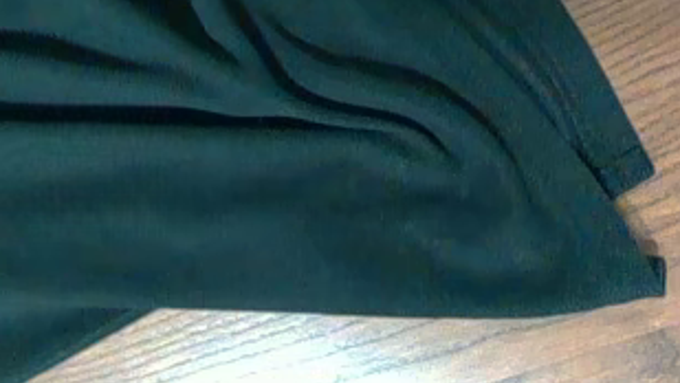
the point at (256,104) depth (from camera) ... 288 mm.
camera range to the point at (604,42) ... 279 mm.
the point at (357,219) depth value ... 287 mm.
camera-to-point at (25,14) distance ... 298 mm.
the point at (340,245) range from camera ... 287 mm.
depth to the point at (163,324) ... 294 mm.
